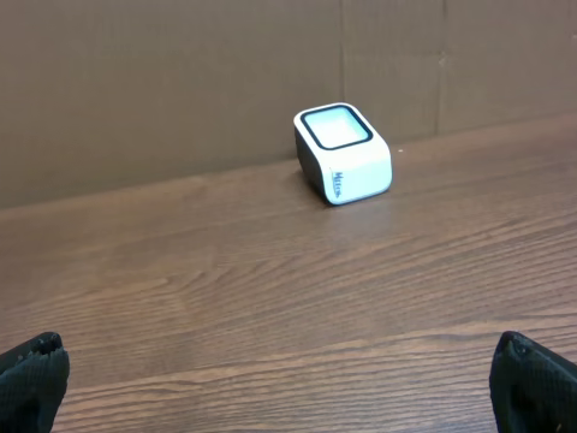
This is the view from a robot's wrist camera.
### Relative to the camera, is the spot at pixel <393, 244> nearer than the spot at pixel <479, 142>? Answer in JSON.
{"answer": true}

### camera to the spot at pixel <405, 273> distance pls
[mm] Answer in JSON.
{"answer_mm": 365}

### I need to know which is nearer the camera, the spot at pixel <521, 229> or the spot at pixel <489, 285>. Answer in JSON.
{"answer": "spot at pixel <489, 285>"}

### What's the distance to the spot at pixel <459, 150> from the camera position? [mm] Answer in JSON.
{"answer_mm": 579}

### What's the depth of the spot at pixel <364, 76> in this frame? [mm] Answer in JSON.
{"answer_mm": 589}

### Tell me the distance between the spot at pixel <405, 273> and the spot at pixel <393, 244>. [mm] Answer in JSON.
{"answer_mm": 45}

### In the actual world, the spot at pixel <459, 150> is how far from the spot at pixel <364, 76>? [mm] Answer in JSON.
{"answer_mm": 175}

